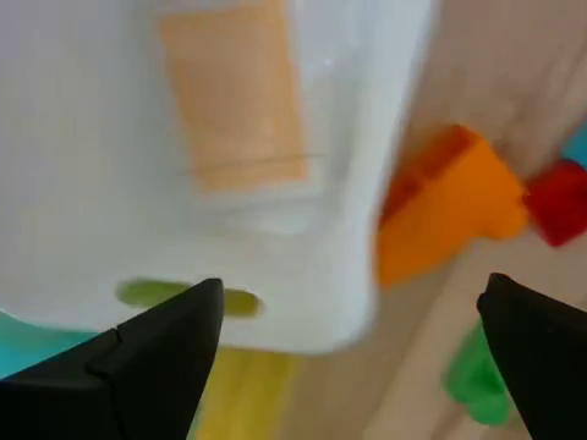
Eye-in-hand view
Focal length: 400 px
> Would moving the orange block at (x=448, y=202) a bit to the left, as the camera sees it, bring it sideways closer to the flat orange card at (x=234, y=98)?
Yes.
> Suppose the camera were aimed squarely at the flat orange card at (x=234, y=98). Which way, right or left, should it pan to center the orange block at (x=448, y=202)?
Right.
